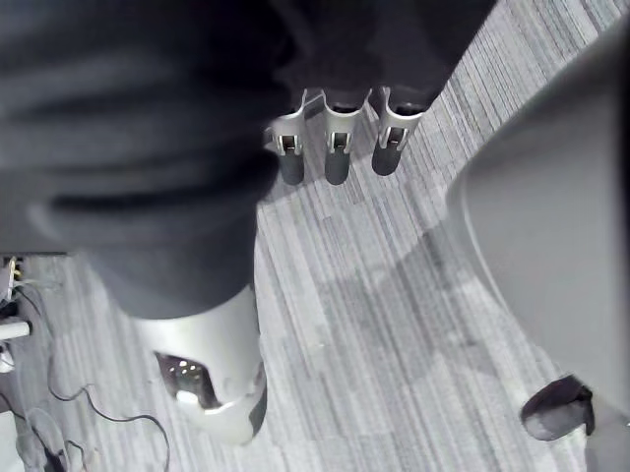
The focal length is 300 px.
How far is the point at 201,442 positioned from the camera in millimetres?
792

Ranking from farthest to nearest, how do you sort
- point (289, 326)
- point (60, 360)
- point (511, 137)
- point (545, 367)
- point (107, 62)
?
1. point (60, 360)
2. point (289, 326)
3. point (545, 367)
4. point (511, 137)
5. point (107, 62)

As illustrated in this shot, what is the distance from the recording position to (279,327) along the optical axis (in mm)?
711

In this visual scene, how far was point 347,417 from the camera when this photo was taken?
614mm

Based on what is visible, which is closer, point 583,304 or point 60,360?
point 583,304

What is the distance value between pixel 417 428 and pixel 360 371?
13.9 cm

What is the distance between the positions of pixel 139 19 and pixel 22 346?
1.83 metres

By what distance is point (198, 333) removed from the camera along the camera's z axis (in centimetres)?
6.2

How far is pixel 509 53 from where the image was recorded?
0.54m

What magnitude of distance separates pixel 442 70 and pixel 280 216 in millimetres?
665

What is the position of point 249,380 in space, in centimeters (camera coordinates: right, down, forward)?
(-1.4, 3.4, 7.5)

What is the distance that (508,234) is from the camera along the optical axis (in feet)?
0.28

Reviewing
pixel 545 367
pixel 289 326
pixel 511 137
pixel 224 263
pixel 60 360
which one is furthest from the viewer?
pixel 60 360

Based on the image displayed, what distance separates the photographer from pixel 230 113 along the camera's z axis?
0.05 meters

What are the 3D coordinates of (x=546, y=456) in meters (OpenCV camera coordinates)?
(0.382, 0.334, 0.457)

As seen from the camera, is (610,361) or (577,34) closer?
(610,361)

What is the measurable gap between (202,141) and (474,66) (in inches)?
27.42

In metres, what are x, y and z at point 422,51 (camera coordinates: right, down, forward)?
(0.030, -0.049, 0.075)

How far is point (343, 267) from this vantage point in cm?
65.0

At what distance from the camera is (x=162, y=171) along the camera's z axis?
47 millimetres

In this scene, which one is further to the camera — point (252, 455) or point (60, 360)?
point (60, 360)

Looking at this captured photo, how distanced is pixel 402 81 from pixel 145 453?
3.815ft

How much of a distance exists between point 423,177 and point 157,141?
0.61m
